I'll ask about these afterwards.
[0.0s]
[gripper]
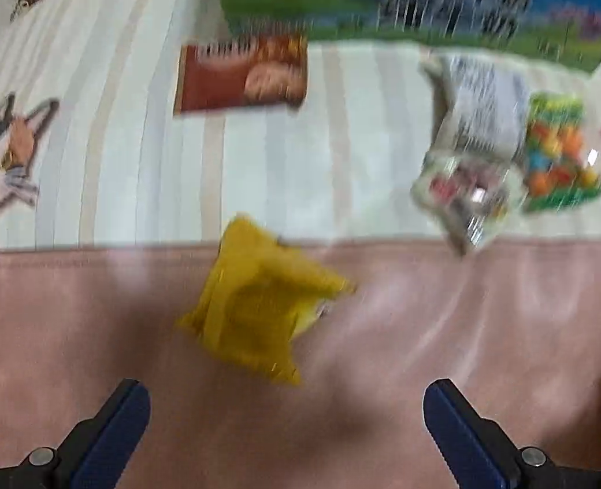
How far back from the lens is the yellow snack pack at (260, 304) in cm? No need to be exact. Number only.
19

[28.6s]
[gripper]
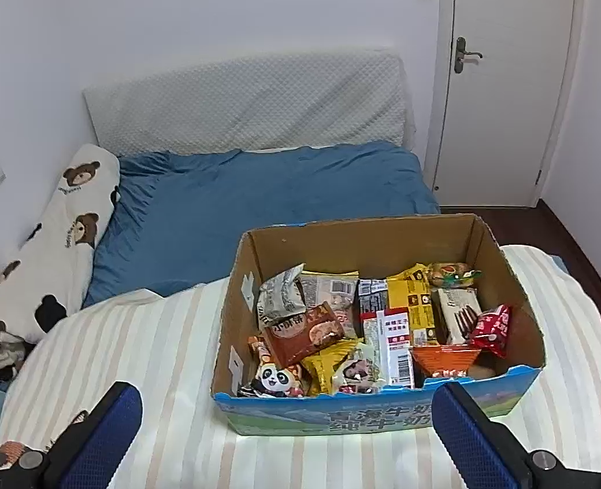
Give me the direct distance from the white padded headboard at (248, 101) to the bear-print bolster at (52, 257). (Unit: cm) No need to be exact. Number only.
105

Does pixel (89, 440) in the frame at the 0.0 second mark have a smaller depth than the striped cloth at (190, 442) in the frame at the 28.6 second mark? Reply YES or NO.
YES

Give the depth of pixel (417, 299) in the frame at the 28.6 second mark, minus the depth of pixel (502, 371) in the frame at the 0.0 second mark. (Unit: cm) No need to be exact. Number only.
25

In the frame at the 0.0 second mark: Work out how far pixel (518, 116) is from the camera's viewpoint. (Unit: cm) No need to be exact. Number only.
21

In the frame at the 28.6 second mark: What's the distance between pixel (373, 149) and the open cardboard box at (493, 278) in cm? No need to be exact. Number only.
129

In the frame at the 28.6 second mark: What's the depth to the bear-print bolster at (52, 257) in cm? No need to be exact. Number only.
97

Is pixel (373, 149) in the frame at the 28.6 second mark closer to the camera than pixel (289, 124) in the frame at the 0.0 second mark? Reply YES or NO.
NO

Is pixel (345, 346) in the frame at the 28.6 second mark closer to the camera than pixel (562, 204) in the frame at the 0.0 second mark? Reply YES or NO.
NO

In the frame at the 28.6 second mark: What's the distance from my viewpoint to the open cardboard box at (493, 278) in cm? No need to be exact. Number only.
41

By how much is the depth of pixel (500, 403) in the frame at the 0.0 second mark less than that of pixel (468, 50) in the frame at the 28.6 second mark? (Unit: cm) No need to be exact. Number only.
128

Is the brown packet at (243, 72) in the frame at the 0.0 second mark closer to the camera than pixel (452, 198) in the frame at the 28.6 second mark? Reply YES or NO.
YES

